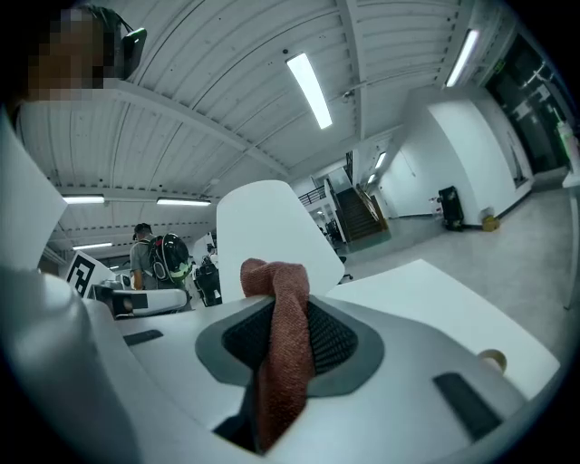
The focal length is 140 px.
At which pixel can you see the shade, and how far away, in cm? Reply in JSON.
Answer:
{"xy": [264, 227], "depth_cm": 17.6}

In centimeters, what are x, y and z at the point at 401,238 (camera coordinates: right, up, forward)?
(253.5, -24.6, 262.1)

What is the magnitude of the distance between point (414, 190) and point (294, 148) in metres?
3.73

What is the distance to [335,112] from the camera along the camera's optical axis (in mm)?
1997

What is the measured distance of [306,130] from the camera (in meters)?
2.33

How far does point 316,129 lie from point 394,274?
9.362 feet

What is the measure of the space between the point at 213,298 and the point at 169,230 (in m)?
3.64

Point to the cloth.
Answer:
(276, 282)

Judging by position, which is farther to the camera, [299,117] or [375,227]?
[375,227]

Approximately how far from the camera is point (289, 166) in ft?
11.33

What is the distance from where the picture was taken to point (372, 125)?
7.860 ft

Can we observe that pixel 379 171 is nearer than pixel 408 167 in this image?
No

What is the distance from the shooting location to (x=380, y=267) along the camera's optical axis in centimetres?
229.1

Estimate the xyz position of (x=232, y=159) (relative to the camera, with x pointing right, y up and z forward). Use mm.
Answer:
(-1170, 1376, 2427)

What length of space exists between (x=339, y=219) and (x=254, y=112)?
452.2 centimetres

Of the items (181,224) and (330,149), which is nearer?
(330,149)

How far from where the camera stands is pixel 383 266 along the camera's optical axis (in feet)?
7.37

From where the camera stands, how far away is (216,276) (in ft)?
7.93

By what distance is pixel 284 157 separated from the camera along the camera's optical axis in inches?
117.89
